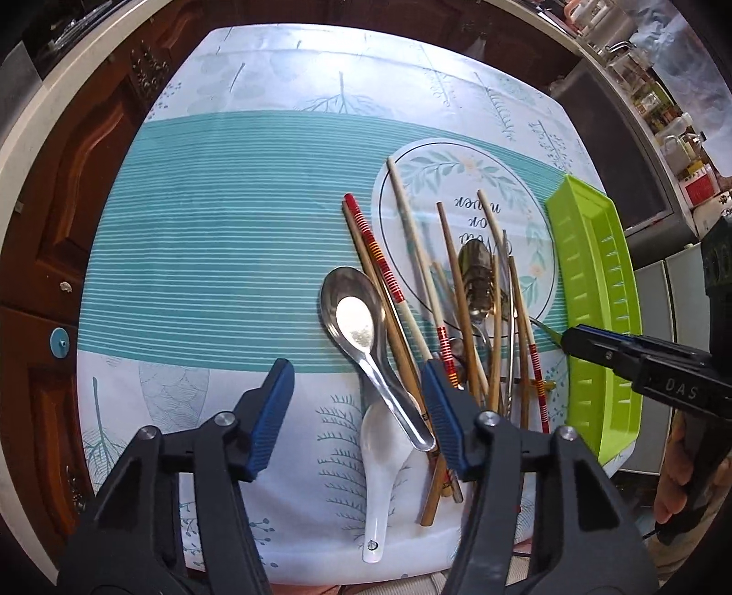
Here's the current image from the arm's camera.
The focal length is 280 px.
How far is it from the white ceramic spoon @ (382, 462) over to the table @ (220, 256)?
around 17.8 cm
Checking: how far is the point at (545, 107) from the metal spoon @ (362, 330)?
around 51.4 cm
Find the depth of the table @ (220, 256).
around 18.0 cm
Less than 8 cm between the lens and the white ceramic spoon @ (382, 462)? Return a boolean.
false
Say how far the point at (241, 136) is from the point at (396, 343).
around 21.5 cm
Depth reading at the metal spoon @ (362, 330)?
around 18.1 cm
